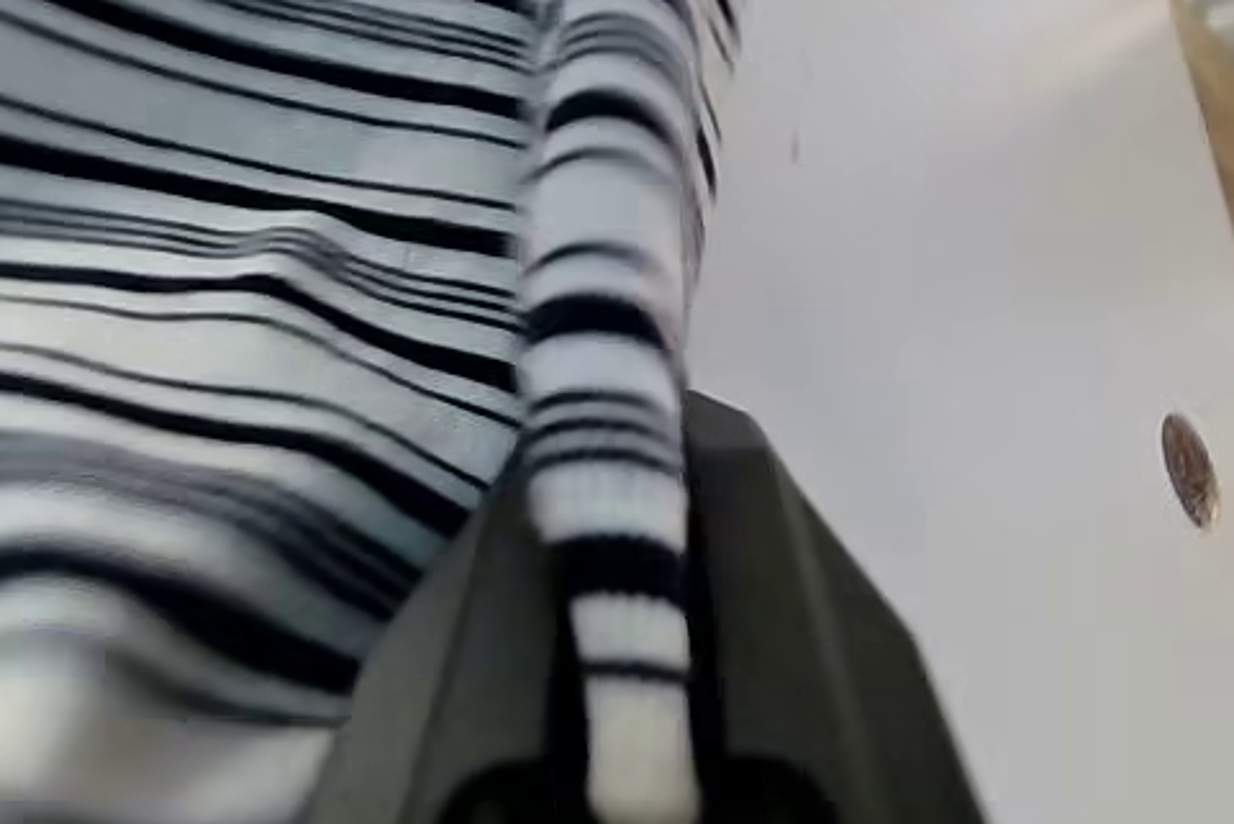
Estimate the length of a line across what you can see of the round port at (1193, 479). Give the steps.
True size ≈ 4.0 cm
Opposite edges: (1169, 415), (1210, 523)
Size in pixels = √((1210 - 1169)² + (523 - 415)²) = 116 px
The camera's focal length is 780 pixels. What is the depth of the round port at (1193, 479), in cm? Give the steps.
Depth = focal length × true size / size in pixels = 780 × 4.0 / 116 = 26.9 cm
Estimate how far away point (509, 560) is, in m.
0.066
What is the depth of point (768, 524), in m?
0.067
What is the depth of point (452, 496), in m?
0.089
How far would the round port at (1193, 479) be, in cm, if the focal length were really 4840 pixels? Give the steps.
Depth = focal length × true size / size in pixels = 4840 × 4.0 / 116 = 166.9 cm
